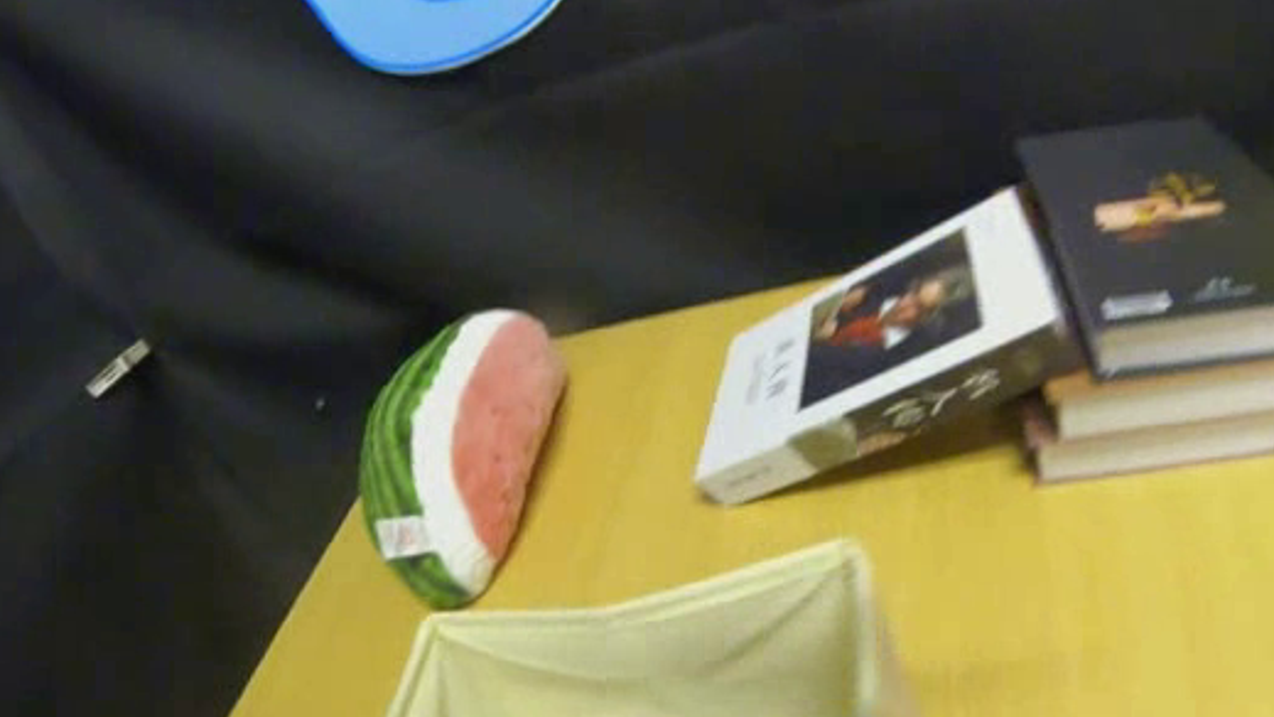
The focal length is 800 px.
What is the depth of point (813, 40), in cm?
61.4
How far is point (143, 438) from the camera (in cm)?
79.3
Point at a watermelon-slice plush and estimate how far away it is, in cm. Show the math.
Pixel: (460, 421)
Edges: (367, 423), (531, 476)
Size in pixels = √((531 - 367)² + (476 - 423)²) = 172 px
Real size ≈ 13.4 cm
Distance from the camera = focal length · real size / size in pixels = 800 · 13.4 / 172 = 62.3 cm
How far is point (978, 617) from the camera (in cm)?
40.9
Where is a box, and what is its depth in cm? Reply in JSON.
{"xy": [710, 671], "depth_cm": 32.6}
